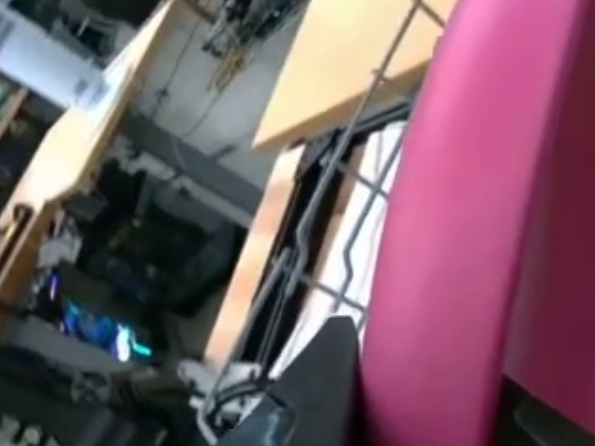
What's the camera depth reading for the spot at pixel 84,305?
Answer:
About 2628 millimeters.
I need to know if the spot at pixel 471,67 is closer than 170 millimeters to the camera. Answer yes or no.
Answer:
Yes.
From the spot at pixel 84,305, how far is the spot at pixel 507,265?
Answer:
About 2747 millimeters.
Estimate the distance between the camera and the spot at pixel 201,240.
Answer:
About 2664 millimeters.
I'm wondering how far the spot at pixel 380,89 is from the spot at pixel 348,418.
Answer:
About 721 millimeters.
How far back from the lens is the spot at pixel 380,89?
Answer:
About 756 millimeters.
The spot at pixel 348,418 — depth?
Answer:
About 67 millimeters.
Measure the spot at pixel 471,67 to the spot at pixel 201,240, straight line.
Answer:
About 2631 millimeters.
